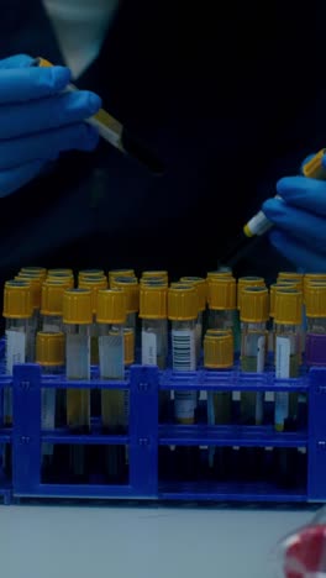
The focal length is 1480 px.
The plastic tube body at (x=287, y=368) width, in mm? 12
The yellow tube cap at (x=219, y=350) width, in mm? 16
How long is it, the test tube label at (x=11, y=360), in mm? 51
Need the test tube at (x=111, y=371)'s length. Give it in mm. 103
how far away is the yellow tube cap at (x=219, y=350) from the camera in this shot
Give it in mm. 809
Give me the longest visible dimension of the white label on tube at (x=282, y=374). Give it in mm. 49
